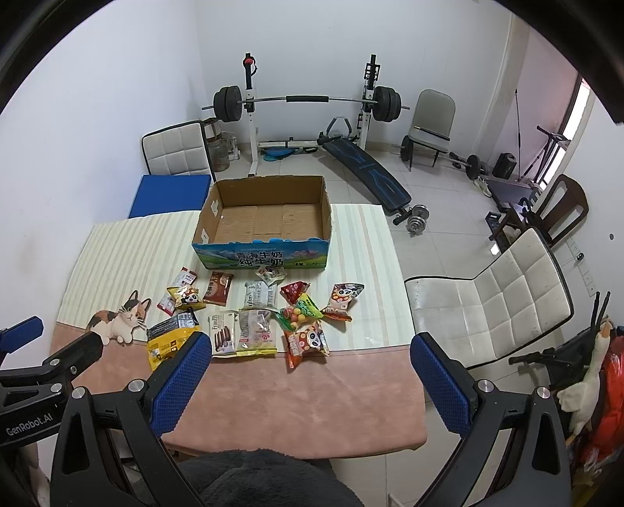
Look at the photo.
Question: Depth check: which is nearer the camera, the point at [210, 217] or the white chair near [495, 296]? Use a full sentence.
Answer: Looking at the point at [210, 217] and the white chair near [495, 296], what sits nearer the lens is the point at [210, 217].

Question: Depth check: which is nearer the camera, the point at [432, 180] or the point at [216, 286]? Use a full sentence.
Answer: Looking at the point at [432, 180] and the point at [216, 286], what sits nearer the lens is the point at [216, 286].

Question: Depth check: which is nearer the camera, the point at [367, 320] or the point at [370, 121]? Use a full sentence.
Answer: Looking at the point at [367, 320] and the point at [370, 121], what sits nearer the lens is the point at [367, 320].

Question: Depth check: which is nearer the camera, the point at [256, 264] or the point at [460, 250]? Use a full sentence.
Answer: Looking at the point at [256, 264] and the point at [460, 250], what sits nearer the lens is the point at [256, 264].

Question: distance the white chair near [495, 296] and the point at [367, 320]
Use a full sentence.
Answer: A straight line from the white chair near [495, 296] to the point at [367, 320] would be 722mm long.

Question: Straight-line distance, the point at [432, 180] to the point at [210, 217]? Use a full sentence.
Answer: A straight line from the point at [432, 180] to the point at [210, 217] would be 2383mm long.

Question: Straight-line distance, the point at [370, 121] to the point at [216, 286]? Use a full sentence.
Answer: From the point at [370, 121] to the point at [216, 286] it is 2457mm.

